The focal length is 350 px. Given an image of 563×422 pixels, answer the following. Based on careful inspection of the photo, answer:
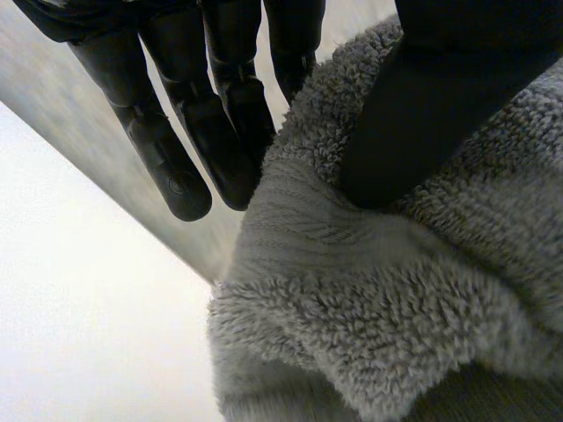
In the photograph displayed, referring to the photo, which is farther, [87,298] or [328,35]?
[328,35]

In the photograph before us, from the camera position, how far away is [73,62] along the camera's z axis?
438mm

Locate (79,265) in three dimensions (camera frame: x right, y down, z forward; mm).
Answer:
(-205, 53, 347)

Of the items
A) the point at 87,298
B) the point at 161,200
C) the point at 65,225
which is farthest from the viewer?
the point at 161,200

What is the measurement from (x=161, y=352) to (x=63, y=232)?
6.86 inches

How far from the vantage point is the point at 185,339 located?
1.152 ft

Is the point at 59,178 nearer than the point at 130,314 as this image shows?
No

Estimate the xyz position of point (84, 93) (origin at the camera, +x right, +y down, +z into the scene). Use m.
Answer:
(-0.255, -0.156, 0.442)

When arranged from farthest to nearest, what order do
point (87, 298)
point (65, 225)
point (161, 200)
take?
point (161, 200) → point (65, 225) → point (87, 298)

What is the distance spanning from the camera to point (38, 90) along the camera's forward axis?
441mm

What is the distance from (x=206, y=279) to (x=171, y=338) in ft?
0.432

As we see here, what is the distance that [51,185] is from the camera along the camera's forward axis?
16.16 inches

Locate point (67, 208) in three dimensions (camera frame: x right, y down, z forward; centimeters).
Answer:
(-25.1, -0.6, 40.1)

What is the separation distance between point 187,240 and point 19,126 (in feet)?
0.834

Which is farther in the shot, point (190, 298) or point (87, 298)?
point (190, 298)

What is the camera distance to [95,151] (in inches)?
17.75

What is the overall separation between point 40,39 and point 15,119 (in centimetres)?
10.6

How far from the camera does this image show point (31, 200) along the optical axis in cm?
37.9

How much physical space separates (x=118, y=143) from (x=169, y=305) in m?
0.226

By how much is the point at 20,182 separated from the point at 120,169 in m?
0.109

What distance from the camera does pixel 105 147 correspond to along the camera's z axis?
0.450m

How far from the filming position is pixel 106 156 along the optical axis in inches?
17.78

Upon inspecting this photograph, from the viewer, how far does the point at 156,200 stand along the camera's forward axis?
1.506ft
